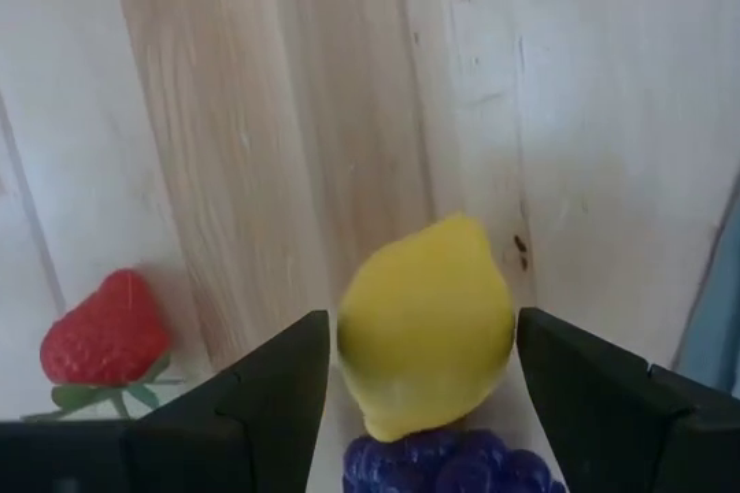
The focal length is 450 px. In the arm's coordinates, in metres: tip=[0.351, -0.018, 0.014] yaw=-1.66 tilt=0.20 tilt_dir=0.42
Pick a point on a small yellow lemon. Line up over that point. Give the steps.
Small yellow lemon: pixel (425, 325)
Spot straight below the gripper: (426, 324)
Offset right in the picture ≈ -0.001 m
Offset up in the picture ≈ 0.006 m
Picture right, in the arm's axes = (cos(yaw), sin(yaw)) = (cos(-1.66), sin(-1.66)) = (-0.089, -0.996)
Picture up, in the arm's axes = (-sin(yaw), cos(yaw)) = (0.996, -0.089)
Move = offset right · picture right + offset up · picture up = -0.001 · (-0.089, -0.996) + 0.006 · (0.996, -0.089) = (0.006, 0.000) m
Target = tip + move = (0.351, -0.018) + (0.006, 0.000) = (0.357, -0.018) m
Length of the move = √(0.006² + 0.000²) = 0.006 m
Lined up before moving (within 0.02 m)? 0.006 < 0.02, so yes
